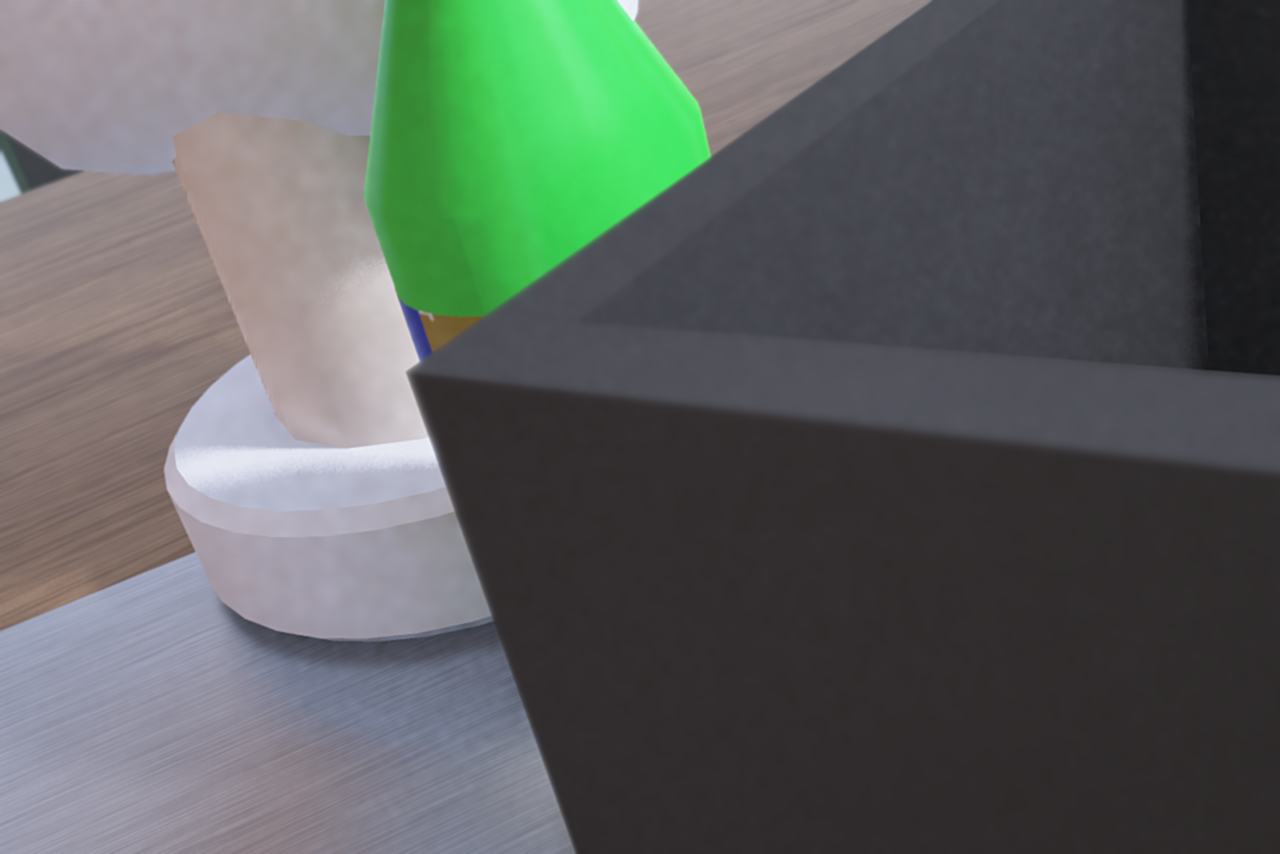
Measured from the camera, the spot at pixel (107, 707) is 32 cm away.
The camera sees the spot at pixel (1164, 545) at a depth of 9 cm.
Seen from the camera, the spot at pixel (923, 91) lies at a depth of 18 cm.
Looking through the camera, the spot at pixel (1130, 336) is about 25 cm away.
